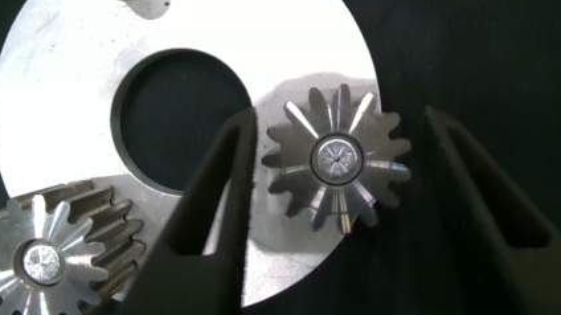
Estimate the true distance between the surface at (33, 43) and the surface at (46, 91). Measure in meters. 0.017 m.
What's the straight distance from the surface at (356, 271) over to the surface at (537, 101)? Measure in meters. 0.087 m.
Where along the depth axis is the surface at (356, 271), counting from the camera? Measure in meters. 0.156 m.
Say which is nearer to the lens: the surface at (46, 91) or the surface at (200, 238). The surface at (200, 238).
